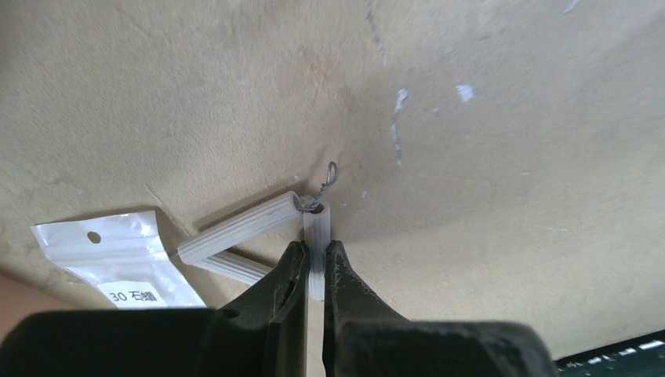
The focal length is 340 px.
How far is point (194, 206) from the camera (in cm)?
13.9
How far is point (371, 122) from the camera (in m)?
0.117
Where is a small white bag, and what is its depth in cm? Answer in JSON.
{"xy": [107, 247], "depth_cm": 14.8}
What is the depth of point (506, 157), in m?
0.128
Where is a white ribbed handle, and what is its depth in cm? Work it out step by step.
Location: (259, 219)
Endpoints: (234, 217), (245, 240)
Apparent span = √((245 − 234)² + (240 − 217)²) = 25 px
Actual span ≈ 1.1 cm
Depth = focal length × actual span / apparent span = 340 × 1.1 / 25 = 15.0 cm
